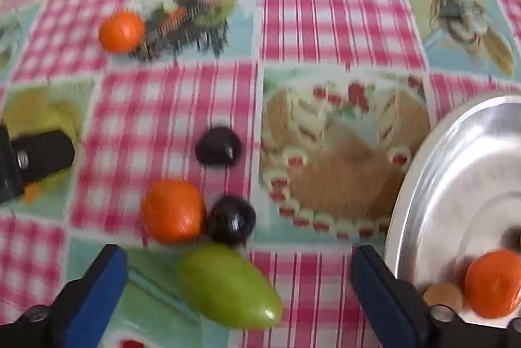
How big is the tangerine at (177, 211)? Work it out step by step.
Actual span ~ 3.5 cm
Opposite edges: (140, 211), (205, 211)
Apparent span = 205 - 140 = 65 px
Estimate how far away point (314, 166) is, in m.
0.183
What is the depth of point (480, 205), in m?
0.156
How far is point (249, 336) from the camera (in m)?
0.156
